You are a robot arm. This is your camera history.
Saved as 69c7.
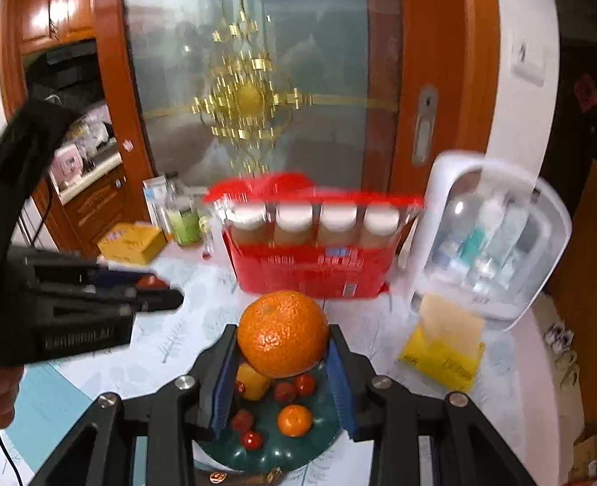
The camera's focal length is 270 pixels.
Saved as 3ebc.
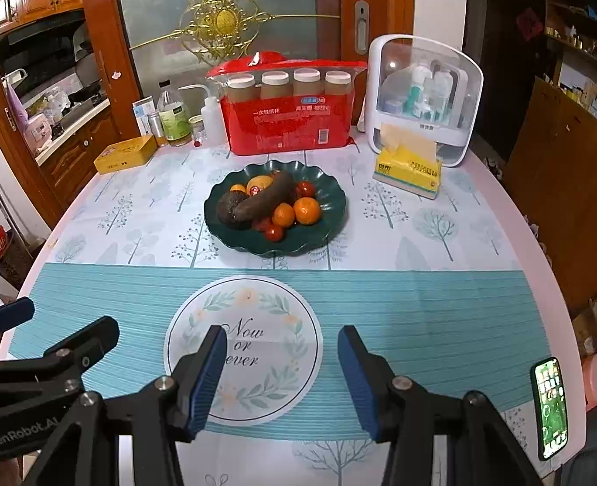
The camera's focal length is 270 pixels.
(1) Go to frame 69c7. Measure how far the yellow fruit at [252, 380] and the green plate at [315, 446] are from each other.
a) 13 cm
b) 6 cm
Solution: a) 13 cm
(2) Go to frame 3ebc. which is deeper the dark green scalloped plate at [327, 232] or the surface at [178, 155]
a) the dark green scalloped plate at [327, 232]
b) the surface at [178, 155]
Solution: b) the surface at [178, 155]
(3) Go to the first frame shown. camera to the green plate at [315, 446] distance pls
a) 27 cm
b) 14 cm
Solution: a) 27 cm
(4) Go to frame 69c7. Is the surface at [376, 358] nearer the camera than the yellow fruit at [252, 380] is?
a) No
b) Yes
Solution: a) No
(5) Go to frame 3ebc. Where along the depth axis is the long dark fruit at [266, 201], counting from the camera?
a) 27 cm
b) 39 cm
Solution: b) 39 cm
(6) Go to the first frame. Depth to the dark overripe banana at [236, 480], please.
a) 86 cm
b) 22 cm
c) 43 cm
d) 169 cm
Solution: b) 22 cm
